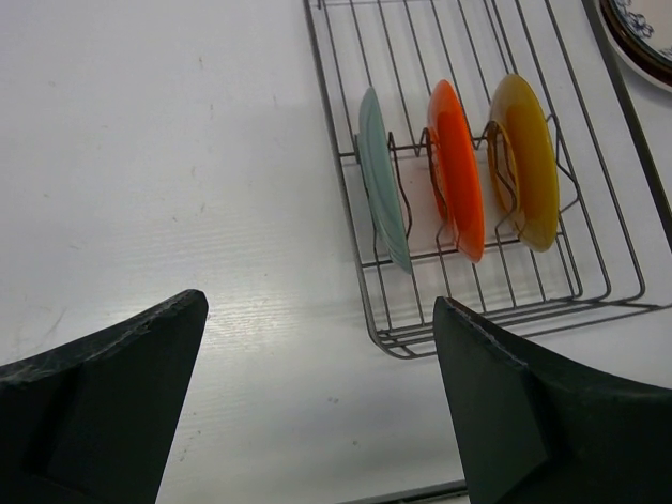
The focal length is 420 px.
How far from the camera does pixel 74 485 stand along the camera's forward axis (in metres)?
0.078

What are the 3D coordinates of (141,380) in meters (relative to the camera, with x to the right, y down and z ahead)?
(-0.048, 0.032, 0.103)

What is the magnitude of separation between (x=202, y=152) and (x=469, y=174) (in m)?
0.255

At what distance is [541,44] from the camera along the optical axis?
48.3cm

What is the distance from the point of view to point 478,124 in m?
0.443

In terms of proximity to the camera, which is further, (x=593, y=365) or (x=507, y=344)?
(x=593, y=365)

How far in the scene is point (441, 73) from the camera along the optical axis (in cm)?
45.3

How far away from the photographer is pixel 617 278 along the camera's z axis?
42.5 centimetres

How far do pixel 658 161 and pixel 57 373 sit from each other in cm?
57.8

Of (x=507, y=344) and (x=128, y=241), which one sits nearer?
(x=507, y=344)

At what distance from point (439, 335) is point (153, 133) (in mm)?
367

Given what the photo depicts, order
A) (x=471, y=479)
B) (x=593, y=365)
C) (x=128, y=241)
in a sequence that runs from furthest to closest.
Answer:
(x=593, y=365) > (x=128, y=241) > (x=471, y=479)

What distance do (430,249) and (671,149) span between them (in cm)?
31.4

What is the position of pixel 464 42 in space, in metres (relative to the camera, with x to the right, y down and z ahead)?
(0.143, -0.233, 0.467)

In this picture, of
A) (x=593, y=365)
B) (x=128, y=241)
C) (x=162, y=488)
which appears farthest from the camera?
(x=593, y=365)

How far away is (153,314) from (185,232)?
28.4 centimetres

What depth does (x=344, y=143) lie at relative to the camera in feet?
1.386

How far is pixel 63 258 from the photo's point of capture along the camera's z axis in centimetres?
36.7

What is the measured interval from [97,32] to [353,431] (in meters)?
0.460

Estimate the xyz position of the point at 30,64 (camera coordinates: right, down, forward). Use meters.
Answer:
(-0.297, -0.182, 0.405)

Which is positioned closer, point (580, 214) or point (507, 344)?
point (507, 344)

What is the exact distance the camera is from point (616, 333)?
1.350 feet

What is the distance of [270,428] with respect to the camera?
13.95 inches
